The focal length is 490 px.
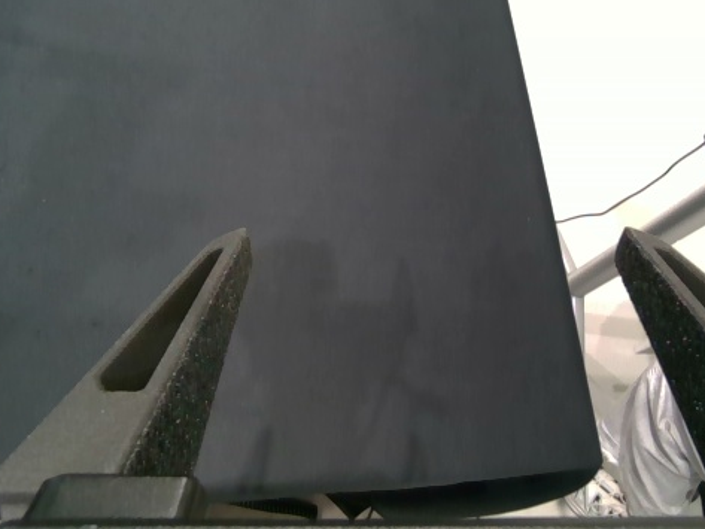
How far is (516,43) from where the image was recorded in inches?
20.57

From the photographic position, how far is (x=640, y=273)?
11.0 cm

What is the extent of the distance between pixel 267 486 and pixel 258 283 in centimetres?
14.1

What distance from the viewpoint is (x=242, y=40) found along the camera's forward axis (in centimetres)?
45.7

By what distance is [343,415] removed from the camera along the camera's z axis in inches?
13.49

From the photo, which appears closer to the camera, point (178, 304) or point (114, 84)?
point (178, 304)

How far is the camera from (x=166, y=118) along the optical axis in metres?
0.411

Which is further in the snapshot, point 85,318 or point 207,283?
point 85,318

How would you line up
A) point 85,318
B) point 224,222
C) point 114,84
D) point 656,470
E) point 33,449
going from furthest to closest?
1. point 656,470
2. point 114,84
3. point 224,222
4. point 85,318
5. point 33,449

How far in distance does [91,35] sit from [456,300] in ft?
1.262

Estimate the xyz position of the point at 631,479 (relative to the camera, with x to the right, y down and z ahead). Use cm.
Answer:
(49.3, 38.1, 81.5)

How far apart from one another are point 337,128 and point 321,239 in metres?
0.111

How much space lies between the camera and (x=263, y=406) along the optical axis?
13.24 inches

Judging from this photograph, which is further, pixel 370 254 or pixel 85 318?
pixel 370 254

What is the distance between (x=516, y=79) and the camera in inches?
19.67

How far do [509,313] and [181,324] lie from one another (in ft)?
1.114

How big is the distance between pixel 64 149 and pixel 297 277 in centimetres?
20.2

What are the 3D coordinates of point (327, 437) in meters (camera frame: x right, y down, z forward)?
(-0.017, 0.119, 0.335)

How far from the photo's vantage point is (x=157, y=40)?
44.1 cm

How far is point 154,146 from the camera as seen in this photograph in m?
0.399

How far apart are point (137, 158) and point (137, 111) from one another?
0.153ft

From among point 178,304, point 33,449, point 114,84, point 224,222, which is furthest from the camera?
point 114,84

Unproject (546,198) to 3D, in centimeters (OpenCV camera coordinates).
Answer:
(18.3, -6.2, 44.5)
